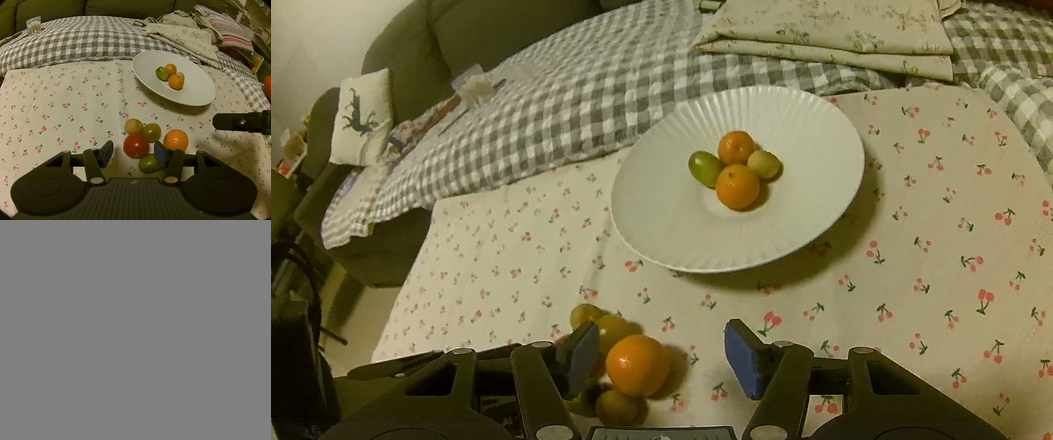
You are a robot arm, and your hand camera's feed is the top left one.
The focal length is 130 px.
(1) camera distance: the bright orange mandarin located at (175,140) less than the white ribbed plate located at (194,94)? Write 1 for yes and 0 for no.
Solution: 1
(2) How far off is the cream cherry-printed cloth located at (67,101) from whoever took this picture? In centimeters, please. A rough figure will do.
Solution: 23 cm
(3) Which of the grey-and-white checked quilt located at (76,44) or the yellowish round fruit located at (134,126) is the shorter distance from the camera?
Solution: The yellowish round fruit
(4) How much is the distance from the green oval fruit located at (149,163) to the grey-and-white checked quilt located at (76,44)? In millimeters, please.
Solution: 348 mm
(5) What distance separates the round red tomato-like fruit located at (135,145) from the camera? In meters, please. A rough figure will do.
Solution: 0.17 m
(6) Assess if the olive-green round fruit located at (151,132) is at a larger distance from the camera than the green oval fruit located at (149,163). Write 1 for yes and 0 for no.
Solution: 1
